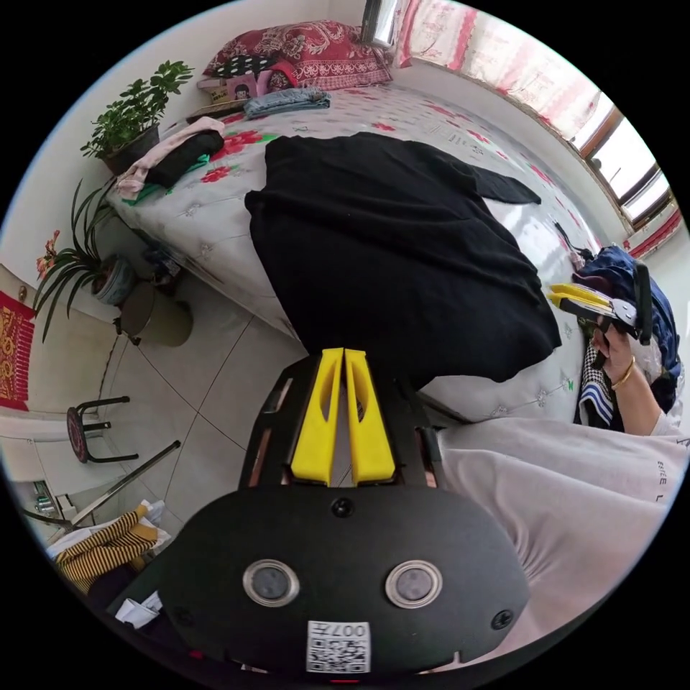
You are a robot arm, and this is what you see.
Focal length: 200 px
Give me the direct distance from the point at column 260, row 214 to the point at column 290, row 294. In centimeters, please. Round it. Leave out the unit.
14
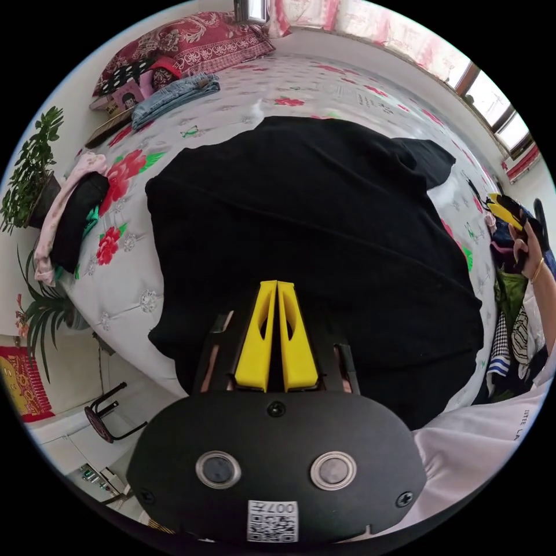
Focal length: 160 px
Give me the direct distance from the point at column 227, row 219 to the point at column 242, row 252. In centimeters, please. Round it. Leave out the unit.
5
